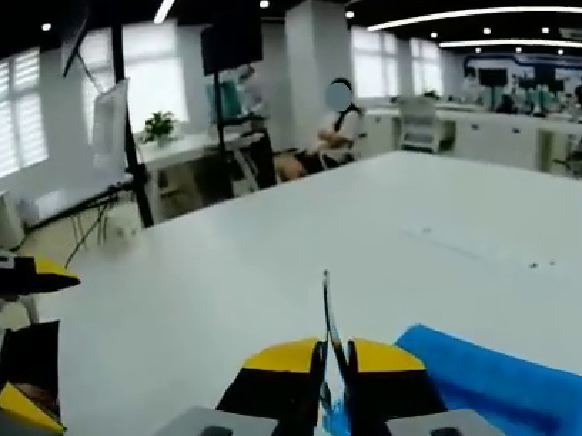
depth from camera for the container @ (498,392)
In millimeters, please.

Its depth is about 172 millimeters.

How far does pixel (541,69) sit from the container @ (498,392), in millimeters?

My estimate is 6034 millimeters.

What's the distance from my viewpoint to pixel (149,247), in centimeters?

I'd estimate 57.6 centimeters.

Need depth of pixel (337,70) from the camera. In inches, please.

Around 155.3 inches.

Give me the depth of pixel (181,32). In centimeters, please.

Close to 366.4 centimeters.

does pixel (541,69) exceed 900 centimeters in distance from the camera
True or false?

false

